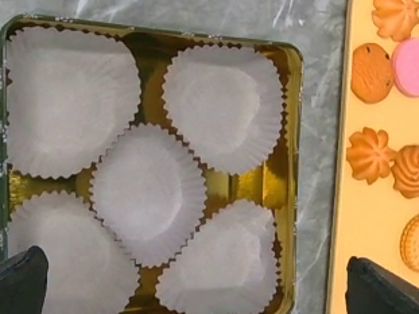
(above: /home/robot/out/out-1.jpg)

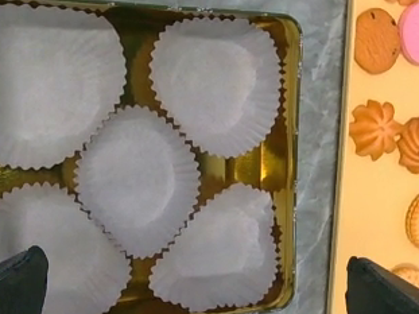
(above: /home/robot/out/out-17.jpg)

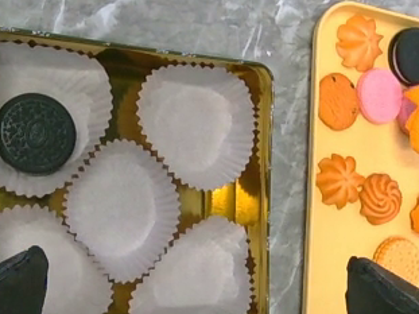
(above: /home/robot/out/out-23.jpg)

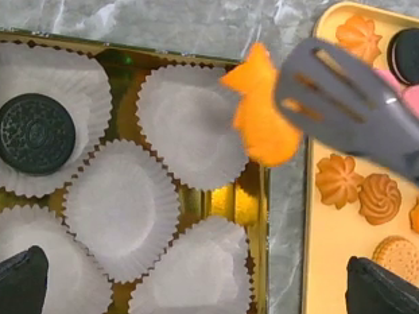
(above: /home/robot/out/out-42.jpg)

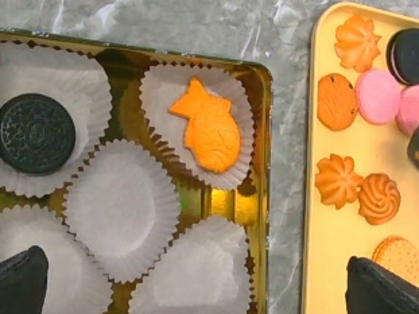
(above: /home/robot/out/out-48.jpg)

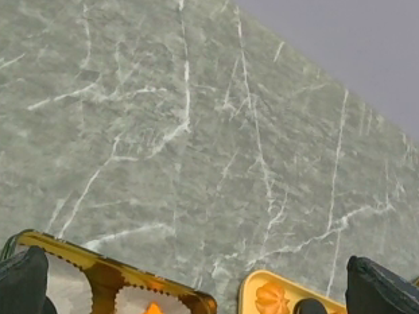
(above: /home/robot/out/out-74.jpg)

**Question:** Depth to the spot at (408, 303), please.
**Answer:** 10.4 centimeters.

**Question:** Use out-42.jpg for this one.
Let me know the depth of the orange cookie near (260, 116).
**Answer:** 28.8 centimeters.

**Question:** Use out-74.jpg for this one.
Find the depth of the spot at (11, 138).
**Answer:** 42.9 centimeters.

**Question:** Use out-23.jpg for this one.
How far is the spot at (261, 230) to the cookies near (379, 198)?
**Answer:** 13.0 centimeters.

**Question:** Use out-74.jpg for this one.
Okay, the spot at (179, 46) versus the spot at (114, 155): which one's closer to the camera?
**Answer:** The spot at (114, 155).

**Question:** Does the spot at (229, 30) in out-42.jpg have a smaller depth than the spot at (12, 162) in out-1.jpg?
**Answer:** No.

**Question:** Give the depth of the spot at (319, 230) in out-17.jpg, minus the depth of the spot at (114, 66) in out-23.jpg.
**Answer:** 5.3 centimeters.

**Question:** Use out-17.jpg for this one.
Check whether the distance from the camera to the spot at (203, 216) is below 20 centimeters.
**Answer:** No.

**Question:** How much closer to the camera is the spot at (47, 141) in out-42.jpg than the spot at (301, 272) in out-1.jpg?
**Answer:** 8.4 centimeters.

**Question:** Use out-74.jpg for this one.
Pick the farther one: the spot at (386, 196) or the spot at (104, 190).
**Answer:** The spot at (386, 196).

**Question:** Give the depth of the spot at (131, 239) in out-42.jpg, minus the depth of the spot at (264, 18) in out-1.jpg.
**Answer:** -5.6 centimeters.

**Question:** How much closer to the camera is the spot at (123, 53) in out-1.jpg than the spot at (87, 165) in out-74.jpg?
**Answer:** 15.0 centimeters.

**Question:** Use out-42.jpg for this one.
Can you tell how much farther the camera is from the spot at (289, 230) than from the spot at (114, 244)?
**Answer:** 8.5 centimeters.

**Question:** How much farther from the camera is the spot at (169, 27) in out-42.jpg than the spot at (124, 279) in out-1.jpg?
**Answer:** 5.7 centimeters.

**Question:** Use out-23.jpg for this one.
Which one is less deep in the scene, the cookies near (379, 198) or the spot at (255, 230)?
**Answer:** The spot at (255, 230).

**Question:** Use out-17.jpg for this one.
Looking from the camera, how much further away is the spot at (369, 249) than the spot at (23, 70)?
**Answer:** 10.6 centimeters.

